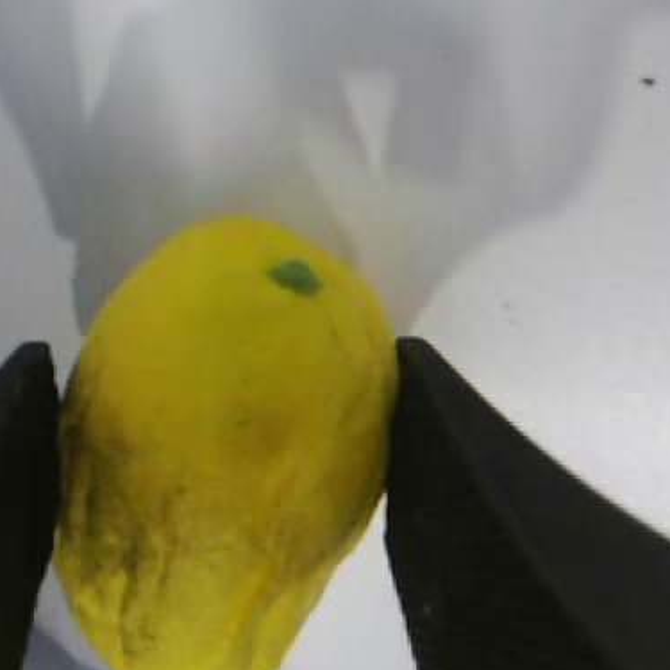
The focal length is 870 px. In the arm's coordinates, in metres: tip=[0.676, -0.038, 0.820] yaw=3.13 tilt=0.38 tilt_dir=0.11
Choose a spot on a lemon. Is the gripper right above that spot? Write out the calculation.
Lemon: at (224, 431)
Spot straight below the gripper: (218, 401)
Gap right in the picture ~ 0.006 m
Gap up in the picture ~ 0.006 m (measured in the arm's xy plane; from this camera angle, the point appears below the landing spot)
Picture right, in the arm's axes = (cos(yaw), sin(yaw)) = (cos(3.13), sin(3.13)) = (-1.000, 0.012)
Picture up, in the arm's axes = (-sin(yaw), cos(yaw)) = (-0.012, -1.000)
Move = gap right * picture right + gap up * picture up = 0.006 * (-1.000, 0.012) + 0.006 * (-0.012, -1.000) = (-0.006, -0.006) m
Target = tip + move = (0.676, -0.038) + (-0.006, -0.006) = (0.670, -0.044) m
Distance to move = sqrt((-0.006)**2 + (-0.006)**2) = 0.008 m
Lined up (within 0.02 m)? 0.008 < 0.02, so yes
